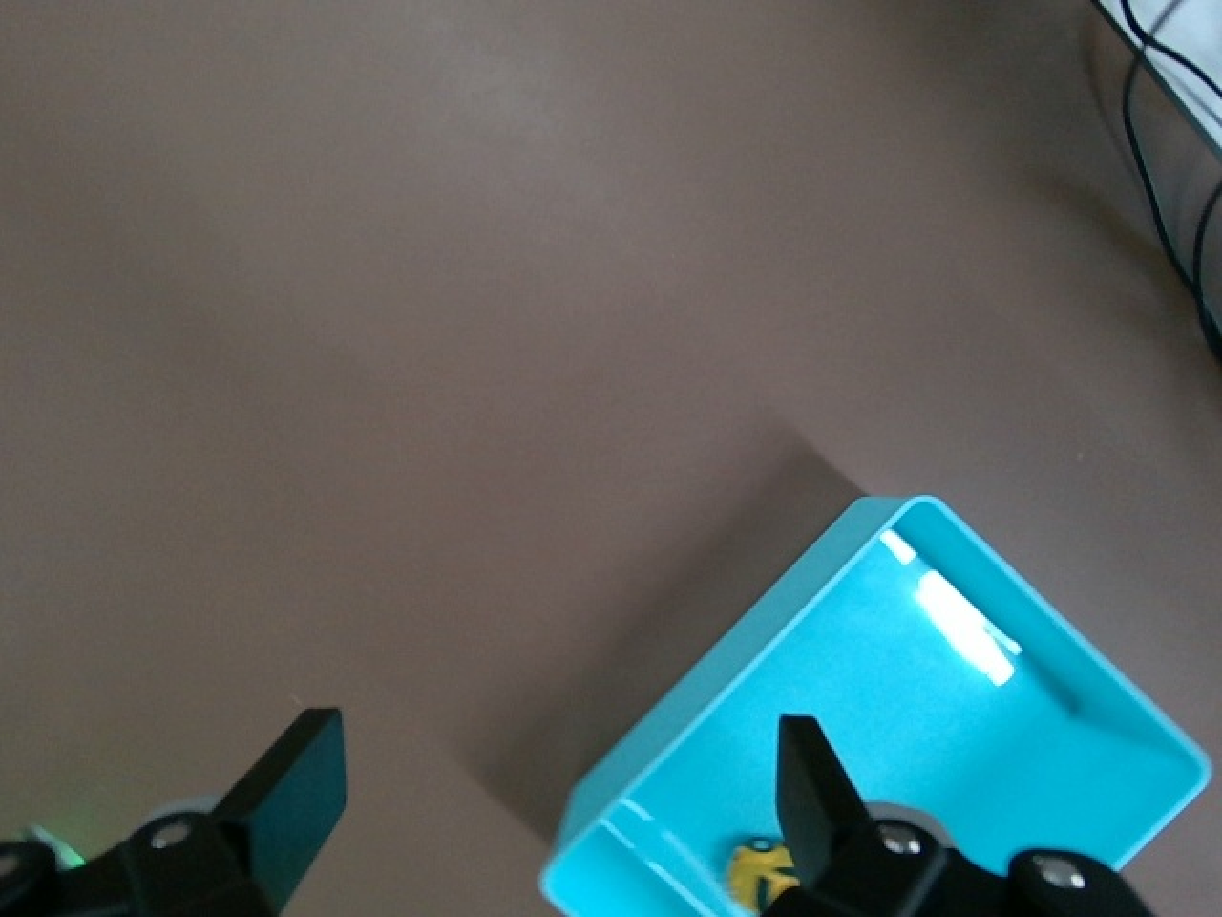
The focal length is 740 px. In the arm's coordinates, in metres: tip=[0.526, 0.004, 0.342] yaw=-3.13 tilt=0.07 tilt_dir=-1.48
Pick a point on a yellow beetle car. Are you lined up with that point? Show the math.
Yellow beetle car: at (762, 874)
Where the gripper would land: (598, 523)
Error right in the image ≈ 0.108 m
Error up in the image ≈ -0.238 m
Image right, in the arm's axes = (cos(yaw), sin(yaw)) = (cos(-3.13), sin(-3.13)) = (-1.000, -0.012)
Image up, in the arm's axes = (-sin(yaw), cos(yaw)) = (0.012, -1.000)
Move = error right · image right + error up · image up = 0.108 · (-1.000, -0.012) + (-0.238) · (0.012, -1.000) = (-0.111, 0.237) m
Target = tip + move = (0.526, 0.004) + (-0.111, 0.237) = (0.415, 0.241) m
Distance to move = √((-0.111)² + 0.237²) = 0.262 m
Lined up (within 0.02 m)? 0.262 ≥ 0.02, so no
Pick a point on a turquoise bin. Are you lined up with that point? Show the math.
Turquoise bin: at (1070, 669)
Where the gripper would land: (598, 523)
Error right in the image ≈ 0.297 m
Error up in the image ≈ -0.090 m
Image right, in the arm's axes = (cos(yaw), sin(yaw)) = (cos(-3.13), sin(-3.13)) = (-1.000, -0.012)
Image up, in the arm's axes = (-sin(yaw), cos(yaw)) = (0.012, -1.000)
Move = error right · image right + error up · image up = 0.297 · (-1.000, -0.012) + (-0.090) · (0.012, -1.000) = (-0.298, 0.086) m
Target = tip + move = (0.526, 0.004) + (-0.298, 0.086) = (0.228, 0.090) m
Distance to move = √((-0.298)² + 0.086²) = 0.310 m
Lined up (within 0.02 m)? 0.310 ≥ 0.02, so no
